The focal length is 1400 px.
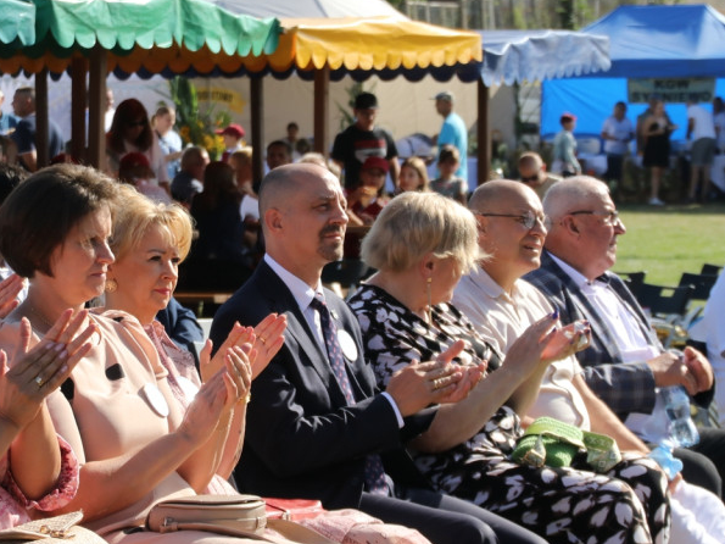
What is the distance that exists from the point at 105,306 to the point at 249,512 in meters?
1.30

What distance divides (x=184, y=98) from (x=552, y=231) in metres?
18.0

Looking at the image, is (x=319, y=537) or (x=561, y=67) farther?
(x=561, y=67)

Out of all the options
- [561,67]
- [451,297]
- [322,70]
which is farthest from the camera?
[561,67]

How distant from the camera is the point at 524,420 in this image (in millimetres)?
4713

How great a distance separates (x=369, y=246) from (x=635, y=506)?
1208mm

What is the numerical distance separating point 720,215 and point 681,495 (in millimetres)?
19134

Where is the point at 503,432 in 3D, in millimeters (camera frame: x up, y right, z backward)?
(-520, 459, -4518)

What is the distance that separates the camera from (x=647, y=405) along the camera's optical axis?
16.7ft

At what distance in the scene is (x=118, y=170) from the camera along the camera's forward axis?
1001 cm

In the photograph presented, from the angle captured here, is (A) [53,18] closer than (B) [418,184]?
Yes

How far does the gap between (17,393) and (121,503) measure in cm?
62

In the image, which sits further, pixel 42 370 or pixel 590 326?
pixel 590 326

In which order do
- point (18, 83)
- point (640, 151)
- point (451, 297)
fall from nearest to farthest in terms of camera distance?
point (451, 297) < point (18, 83) < point (640, 151)

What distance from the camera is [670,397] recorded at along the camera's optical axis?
17.1 feet

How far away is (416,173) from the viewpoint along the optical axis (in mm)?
12687

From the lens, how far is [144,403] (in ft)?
12.1

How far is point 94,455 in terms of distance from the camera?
11.6ft

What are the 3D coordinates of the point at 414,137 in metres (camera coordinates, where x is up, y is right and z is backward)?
(2.41, 0.94, -24.98)

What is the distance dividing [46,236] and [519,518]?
5.46ft

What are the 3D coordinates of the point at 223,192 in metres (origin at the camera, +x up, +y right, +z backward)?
(0.55, -0.95, -9.65)

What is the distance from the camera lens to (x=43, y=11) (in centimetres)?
772

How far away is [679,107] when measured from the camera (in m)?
27.9
